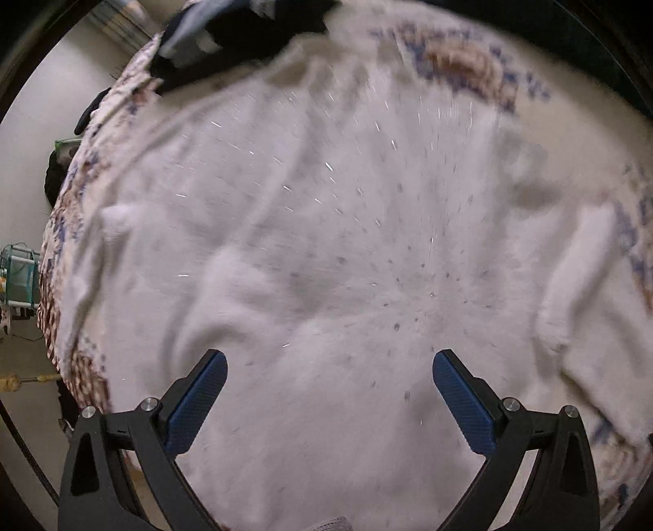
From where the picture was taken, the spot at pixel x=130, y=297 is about 0.211m away.
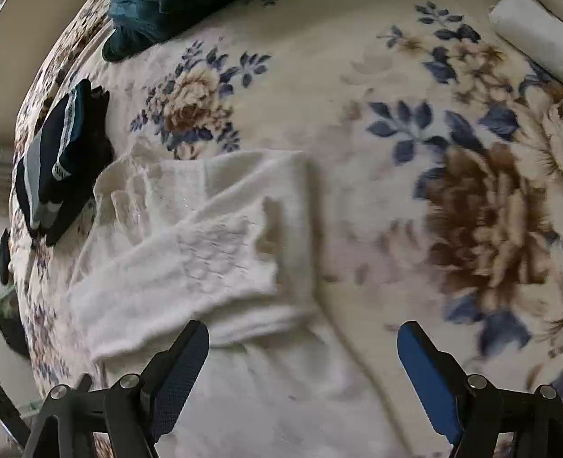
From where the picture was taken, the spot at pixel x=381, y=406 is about 0.254m away.
